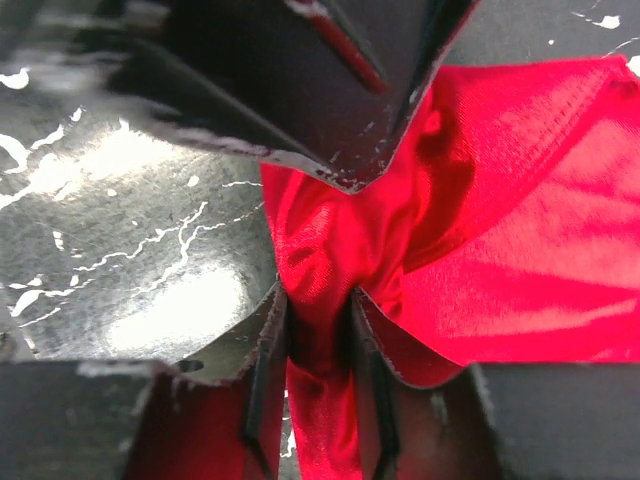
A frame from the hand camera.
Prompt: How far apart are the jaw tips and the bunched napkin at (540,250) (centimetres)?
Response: Around 9.3 cm.

